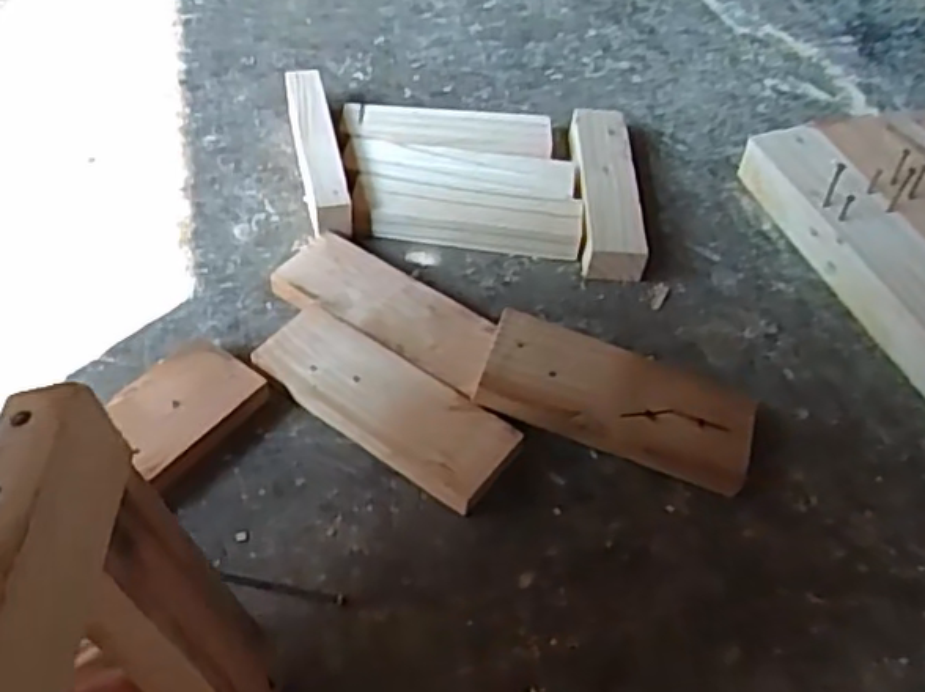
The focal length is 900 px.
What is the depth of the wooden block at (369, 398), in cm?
65.7
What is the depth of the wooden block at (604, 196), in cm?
82.4
